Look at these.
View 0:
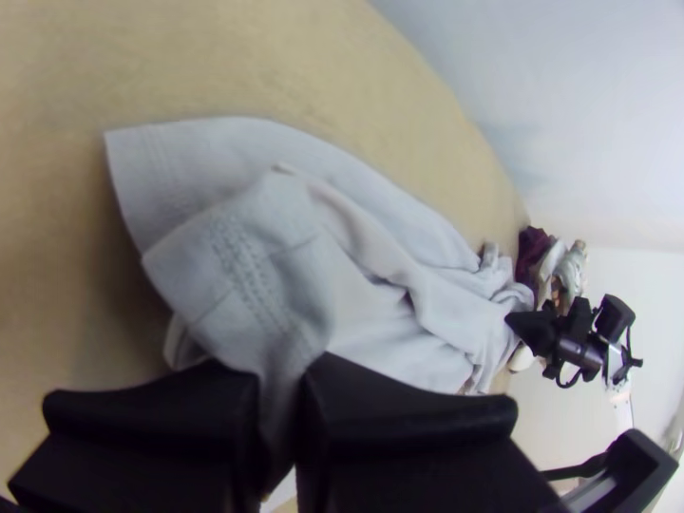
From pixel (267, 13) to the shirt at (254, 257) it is 0.153 metres.
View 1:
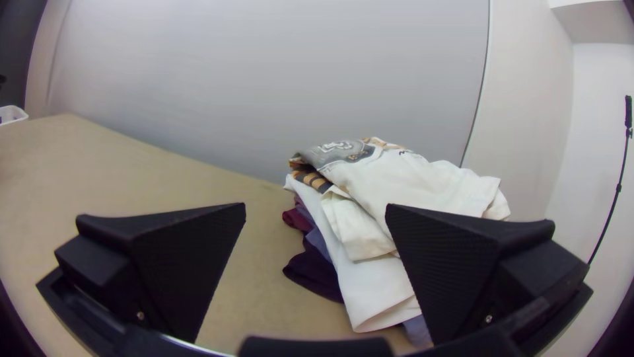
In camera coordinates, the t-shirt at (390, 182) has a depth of 0.263 metres.
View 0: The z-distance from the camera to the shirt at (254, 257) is 0.087 metres.
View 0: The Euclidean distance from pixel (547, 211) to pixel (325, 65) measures 1.168 metres.
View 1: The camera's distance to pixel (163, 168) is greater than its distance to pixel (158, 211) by 0.143 metres.
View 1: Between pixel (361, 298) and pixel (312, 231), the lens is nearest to pixel (361, 298).
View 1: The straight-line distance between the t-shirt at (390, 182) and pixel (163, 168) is 0.465 metres.
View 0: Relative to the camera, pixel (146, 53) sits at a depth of 0.101 metres.
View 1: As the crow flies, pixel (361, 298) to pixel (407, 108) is 0.551 metres.
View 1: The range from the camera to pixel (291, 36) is 0.547 metres.
